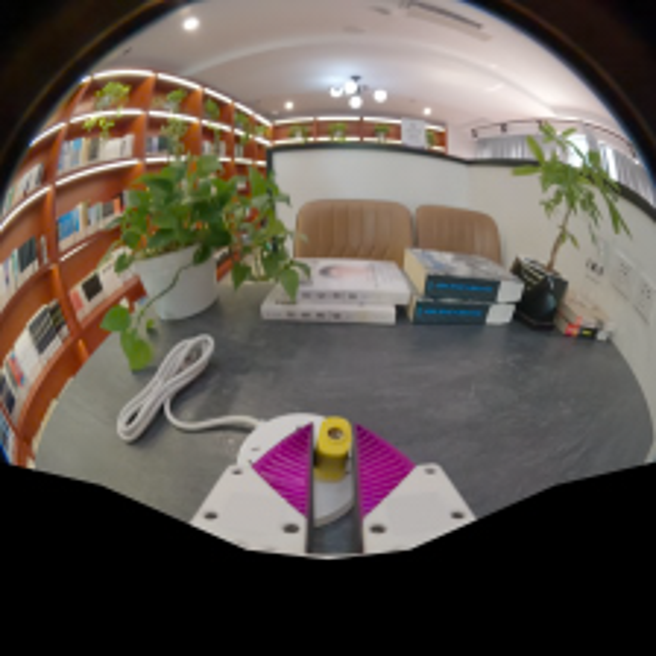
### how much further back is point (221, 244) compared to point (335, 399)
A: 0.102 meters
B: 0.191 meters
A: 0.102 meters

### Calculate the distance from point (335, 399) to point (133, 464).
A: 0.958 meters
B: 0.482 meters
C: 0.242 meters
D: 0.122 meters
C: 0.242 meters

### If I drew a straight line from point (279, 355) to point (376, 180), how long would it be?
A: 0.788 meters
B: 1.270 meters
B: 1.270 meters

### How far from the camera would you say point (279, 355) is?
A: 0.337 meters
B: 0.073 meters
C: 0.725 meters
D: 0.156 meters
A: 0.337 meters

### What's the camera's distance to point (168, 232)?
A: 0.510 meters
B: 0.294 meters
B: 0.294 meters

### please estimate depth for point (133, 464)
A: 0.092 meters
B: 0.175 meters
B: 0.175 meters

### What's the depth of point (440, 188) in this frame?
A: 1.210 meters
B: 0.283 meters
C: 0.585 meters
A: 1.210 meters

